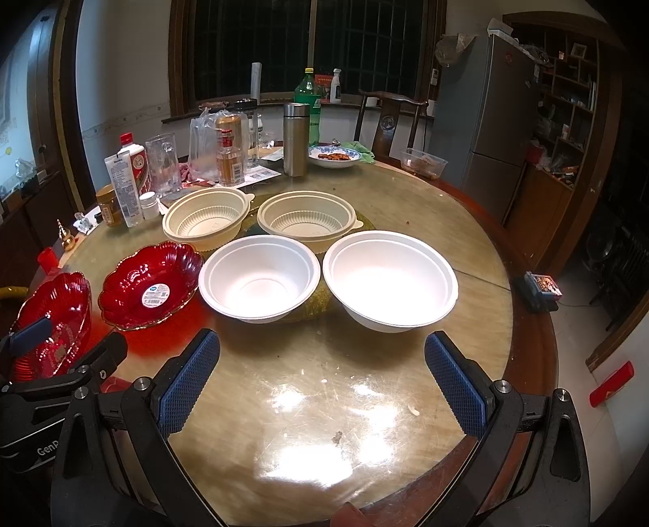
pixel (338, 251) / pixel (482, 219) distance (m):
0.497
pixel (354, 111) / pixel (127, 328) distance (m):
1.744
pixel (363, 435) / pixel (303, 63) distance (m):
1.829
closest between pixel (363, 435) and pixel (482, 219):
pixel (363, 435)
